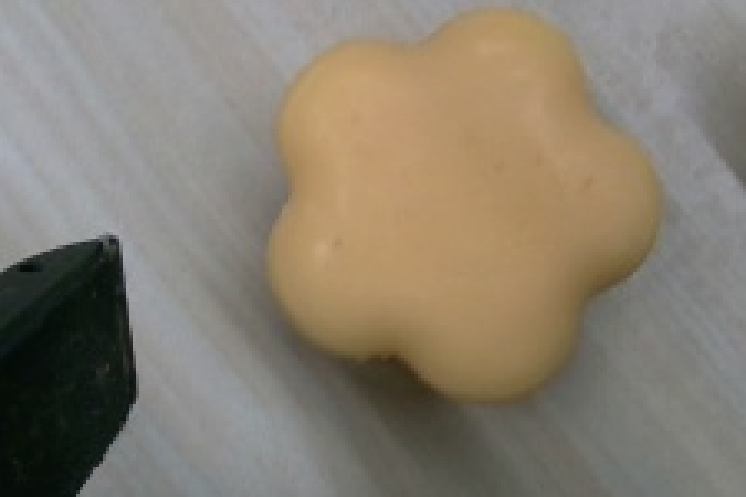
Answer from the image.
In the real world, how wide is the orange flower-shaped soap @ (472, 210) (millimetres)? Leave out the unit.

58

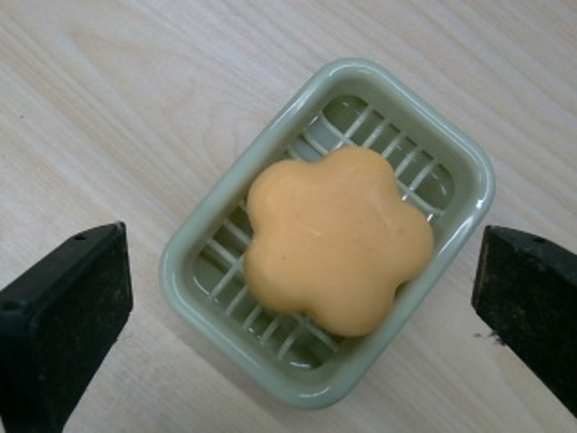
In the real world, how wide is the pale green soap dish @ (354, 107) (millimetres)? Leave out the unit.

85

